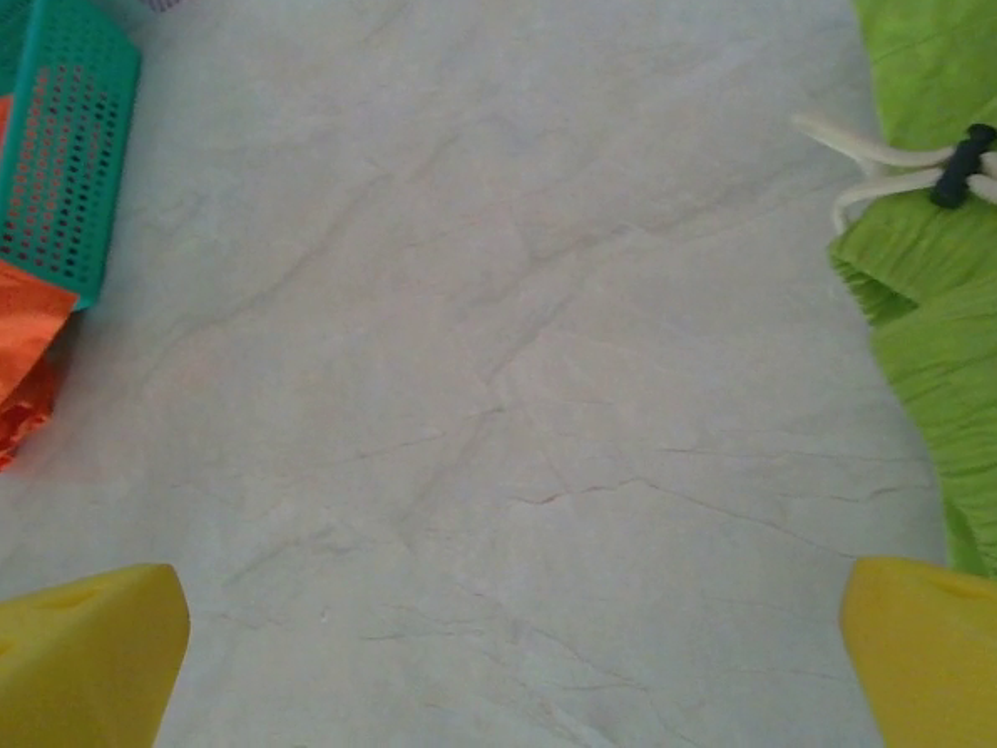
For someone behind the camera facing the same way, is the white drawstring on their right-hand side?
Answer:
Yes
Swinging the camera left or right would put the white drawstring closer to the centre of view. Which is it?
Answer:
Right
